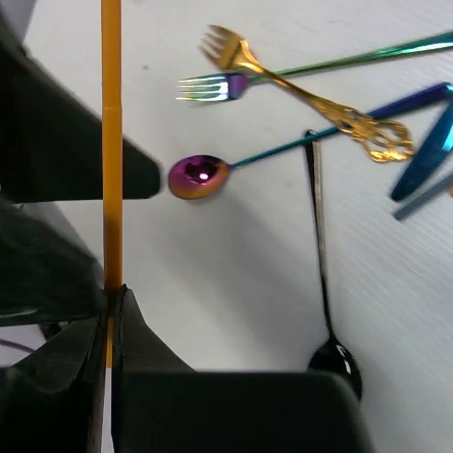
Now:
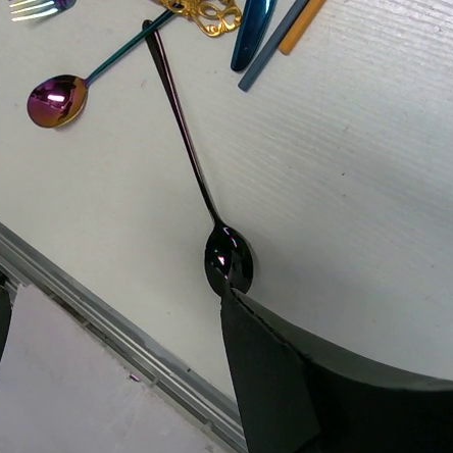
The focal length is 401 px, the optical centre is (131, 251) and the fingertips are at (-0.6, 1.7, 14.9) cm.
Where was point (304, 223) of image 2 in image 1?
[431, 368]
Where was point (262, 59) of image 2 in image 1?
[426, 196]
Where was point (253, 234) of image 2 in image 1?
[368, 360]
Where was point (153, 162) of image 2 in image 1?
[278, 259]
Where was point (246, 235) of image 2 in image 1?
[359, 359]
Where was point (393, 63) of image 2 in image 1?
out of view
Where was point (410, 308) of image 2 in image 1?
out of view
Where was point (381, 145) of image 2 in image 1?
out of view
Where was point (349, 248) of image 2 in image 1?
out of view
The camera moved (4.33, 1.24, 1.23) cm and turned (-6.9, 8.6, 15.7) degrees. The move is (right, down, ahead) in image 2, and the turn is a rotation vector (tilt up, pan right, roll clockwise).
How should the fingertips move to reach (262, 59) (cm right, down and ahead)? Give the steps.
Same point in image 1: (426, 196)
Lens distortion: small
Corrected for the turn = (426, 196) rotated by (6.9, -8.6, -15.7) degrees = (321, 87)
Disparity in x = 321 - 262 = 59 px
Pixels from centre = 321 - 131 = 190 px
Depth = (focal length · move right - pixels from centre · move ahead) / disparity = (401 · 4.33 - 190 · 1.23) / 59 = (1736.33 - 233.7) / 59 = 1502.63 / 59 = 25.5 cm
Right of the camera = (x - centre x) · depth / focal length = (262 - 131) · 25.5 / 401 = 8.3 cm
Down from the camera = (y - centre y) · depth / focal length = (59 - 251) · 25.5 / 401 = -12.2 cm
From the fingertips = (right, down, depth) - fingertips = (8.3, -12.2, 25.5) - (-0.6, 1.7, 14.9) = (8.9, -13.9, 10.6) cm
Between the fingers? no
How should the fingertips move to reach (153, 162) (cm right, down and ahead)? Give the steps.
Same point in image 1: (278, 259)
Lens distortion: small
Corrected for the turn = (278, 259) rotated by (6.9, -8.6, -15.7) degrees = (205, 181)
Disparity in x = 205 - 153 = 52 px
Pixels from centre = 205 - 131 = 74 px
Depth = (focal length · move right - pixels from centre · move ahead) / disparity = (401 · 4.33 - 74 · 1.23) / 52 = (1736.33 - 91.02) / 52 = 1645.31 / 52 = 31.6 cm
Right of the camera = (x - centre x) · depth / focal length = (153 - 131) · 31.6 / 401 = 1.7 cm
Down from the camera = (y - centre y) · depth / focal length = (162 - 251) · 31.6 / 401 = -7.0 cm
From the fingertips = (right, down, depth) - fingertips = (1.7, -7.0, 31.6) - (-0.6, 1.7, 14.9) = (2.3, -8.7, 16.7) cm
Between the fingers? no
